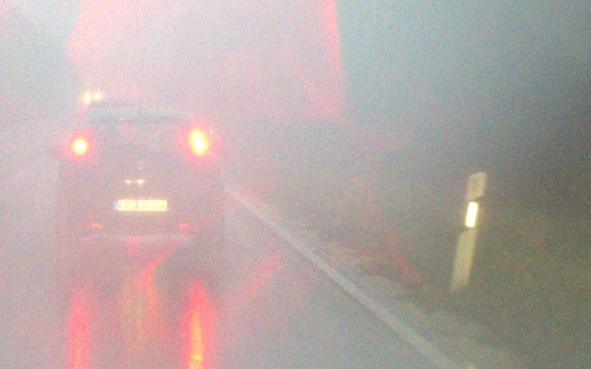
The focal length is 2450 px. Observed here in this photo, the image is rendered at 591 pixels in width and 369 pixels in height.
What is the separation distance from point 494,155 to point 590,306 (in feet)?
8.35

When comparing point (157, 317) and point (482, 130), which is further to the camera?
point (157, 317)

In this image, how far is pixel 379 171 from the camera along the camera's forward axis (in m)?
18.9

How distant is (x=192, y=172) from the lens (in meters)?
23.0

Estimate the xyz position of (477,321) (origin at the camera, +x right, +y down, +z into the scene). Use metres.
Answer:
(1.37, 1.04, 18.73)

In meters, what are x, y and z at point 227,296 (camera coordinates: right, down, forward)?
(-0.65, 1.05, 23.22)

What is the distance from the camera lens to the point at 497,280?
18.9m

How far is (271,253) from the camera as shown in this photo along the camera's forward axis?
23.0 meters

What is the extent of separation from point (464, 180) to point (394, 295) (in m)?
1.03

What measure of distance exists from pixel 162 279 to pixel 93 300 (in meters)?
0.68

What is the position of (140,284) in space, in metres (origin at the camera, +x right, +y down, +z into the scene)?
(-1.45, 0.94, 23.00)

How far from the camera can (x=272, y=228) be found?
22945mm

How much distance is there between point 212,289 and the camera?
23.1 metres

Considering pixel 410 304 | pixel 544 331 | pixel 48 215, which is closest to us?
pixel 544 331

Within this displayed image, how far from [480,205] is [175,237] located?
4855 millimetres

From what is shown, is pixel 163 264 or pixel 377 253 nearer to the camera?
pixel 377 253

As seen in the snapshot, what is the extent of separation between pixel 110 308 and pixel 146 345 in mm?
476

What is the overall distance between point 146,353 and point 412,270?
4.68 meters

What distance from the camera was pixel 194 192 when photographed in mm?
23032

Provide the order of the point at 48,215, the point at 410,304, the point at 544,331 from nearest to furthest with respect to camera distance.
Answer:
the point at 544,331, the point at 410,304, the point at 48,215

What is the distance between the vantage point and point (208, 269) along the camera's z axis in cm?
2297

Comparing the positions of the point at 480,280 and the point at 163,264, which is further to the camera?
the point at 163,264

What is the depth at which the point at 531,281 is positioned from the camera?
745 inches
